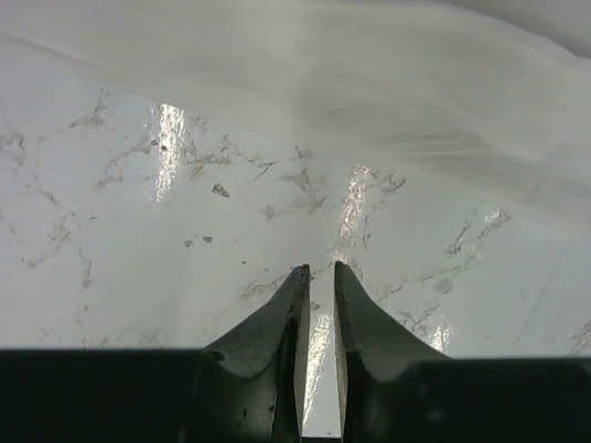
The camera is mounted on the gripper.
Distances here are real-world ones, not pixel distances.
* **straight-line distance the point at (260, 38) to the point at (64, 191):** 5 inches.
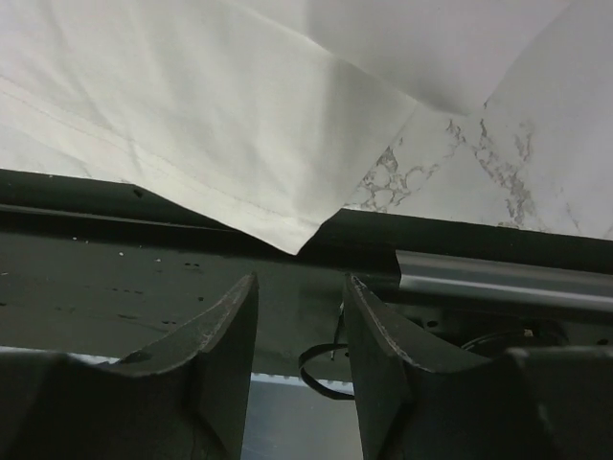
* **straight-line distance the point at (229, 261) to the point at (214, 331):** 5 inches.
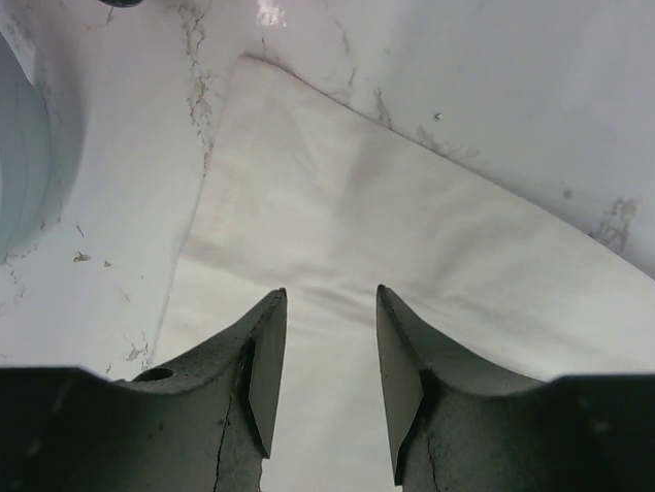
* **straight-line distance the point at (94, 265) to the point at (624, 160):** 12 inches.
